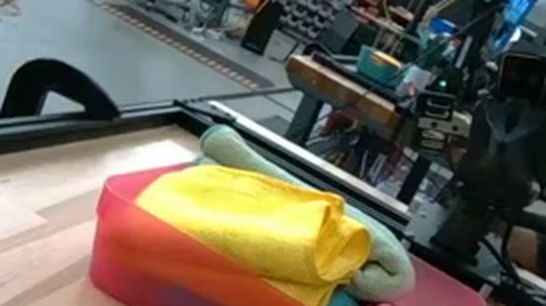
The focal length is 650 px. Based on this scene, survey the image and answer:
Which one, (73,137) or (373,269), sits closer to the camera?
(373,269)

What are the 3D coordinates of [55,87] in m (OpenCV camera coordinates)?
(-0.199, -0.059, 0.685)

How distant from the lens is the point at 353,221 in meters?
0.437

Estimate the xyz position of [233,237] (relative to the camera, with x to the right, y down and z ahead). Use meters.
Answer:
(-0.022, 0.051, 0.403)

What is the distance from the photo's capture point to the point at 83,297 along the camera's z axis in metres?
0.424

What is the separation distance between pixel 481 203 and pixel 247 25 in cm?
463.3

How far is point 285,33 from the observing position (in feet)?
16.452

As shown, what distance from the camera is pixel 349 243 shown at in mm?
427

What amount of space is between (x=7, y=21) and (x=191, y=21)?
1530mm

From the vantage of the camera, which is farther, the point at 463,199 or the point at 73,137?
the point at 463,199

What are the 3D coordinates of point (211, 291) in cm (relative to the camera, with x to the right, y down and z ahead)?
(-3.6, 8.5, 40.6)

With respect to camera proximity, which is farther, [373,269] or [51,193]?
[51,193]

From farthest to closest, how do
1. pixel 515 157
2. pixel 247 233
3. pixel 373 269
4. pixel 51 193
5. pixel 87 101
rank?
pixel 87 101, pixel 515 157, pixel 51 193, pixel 373 269, pixel 247 233

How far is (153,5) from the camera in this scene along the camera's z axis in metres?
5.440

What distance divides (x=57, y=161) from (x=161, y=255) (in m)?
0.214

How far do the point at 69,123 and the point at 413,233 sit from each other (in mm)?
372

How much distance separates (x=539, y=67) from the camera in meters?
0.626

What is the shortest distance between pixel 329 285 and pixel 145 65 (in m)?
4.000

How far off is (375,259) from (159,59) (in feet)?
13.732

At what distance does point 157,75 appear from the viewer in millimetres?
4150

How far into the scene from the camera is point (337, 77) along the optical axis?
5.809 feet

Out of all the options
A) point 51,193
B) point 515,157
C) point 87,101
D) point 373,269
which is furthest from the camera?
point 87,101

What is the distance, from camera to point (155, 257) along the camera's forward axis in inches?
16.46
